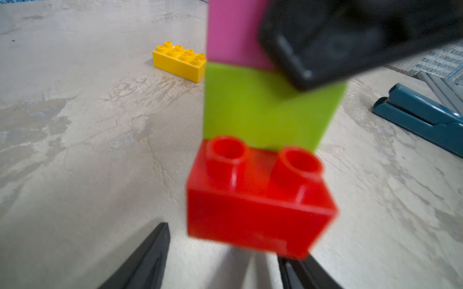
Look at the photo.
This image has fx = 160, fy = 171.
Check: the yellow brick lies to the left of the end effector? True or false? true
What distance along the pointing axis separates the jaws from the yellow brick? Something like 15.4 centimetres.
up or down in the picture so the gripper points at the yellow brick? Camera frame says up.
